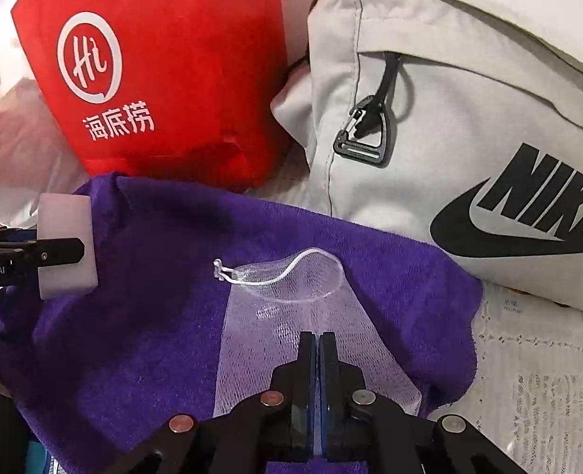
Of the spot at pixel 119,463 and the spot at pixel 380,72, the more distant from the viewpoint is the spot at pixel 380,72.
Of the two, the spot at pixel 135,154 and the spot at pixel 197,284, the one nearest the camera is the spot at pixel 197,284.
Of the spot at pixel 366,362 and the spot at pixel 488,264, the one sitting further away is the spot at pixel 488,264.
